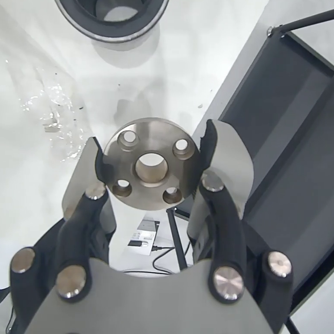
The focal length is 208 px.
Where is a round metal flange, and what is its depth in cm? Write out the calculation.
Location: (150, 169)
Endpoints: (151, 118), (151, 210)
Size in the image = 210 - 118 = 92 px
Physical size: about 5.0 cm
Distance = focal length * physical size / size in the image = 208 * 5.0 / 92 = 11.3 cm
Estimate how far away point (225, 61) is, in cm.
16.4
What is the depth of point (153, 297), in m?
0.055
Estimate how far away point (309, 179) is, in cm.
47.1
